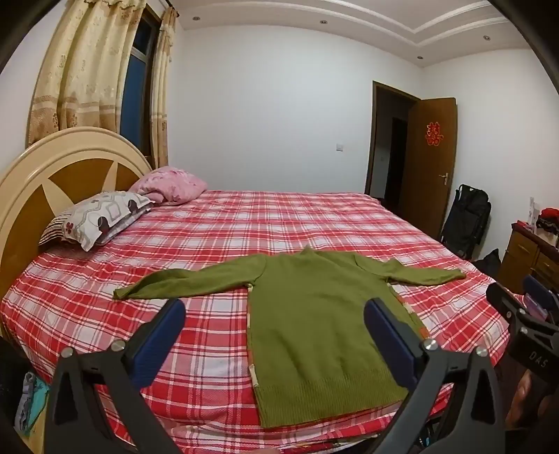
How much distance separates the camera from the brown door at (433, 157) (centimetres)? 205.0 cm.
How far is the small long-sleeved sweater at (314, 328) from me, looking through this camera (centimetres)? 41.0 cm.
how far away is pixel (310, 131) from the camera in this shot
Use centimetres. 225.2 cm.
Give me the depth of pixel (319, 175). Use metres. 2.477 m.
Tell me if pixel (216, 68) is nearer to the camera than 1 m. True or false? False.
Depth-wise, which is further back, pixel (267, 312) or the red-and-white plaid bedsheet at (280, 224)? The red-and-white plaid bedsheet at (280, 224).
